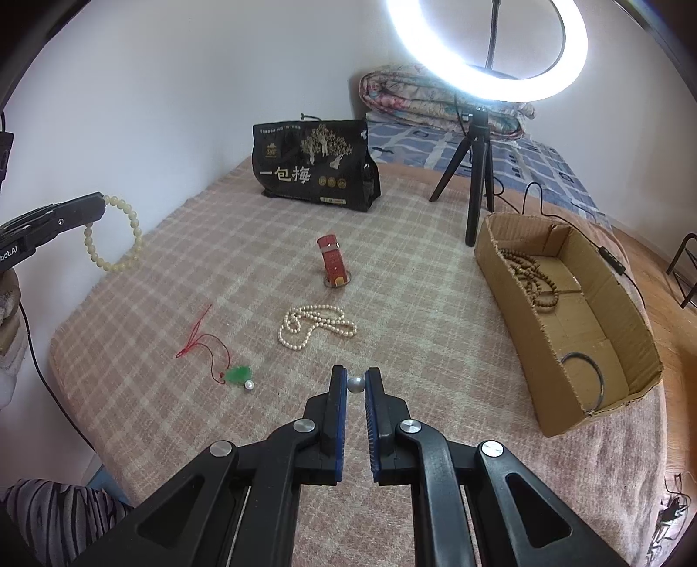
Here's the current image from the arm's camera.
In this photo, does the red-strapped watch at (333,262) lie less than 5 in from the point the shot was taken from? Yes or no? No
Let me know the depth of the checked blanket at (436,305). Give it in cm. Around 28.2 cm.
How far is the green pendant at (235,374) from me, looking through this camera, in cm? Estimated at 24.1 cm.
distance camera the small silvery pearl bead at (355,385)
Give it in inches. It's 4.8 in away.
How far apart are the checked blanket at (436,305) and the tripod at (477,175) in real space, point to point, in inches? approx 8.2 in
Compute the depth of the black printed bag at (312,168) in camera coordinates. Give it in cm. Somewhere near 41.5 cm.
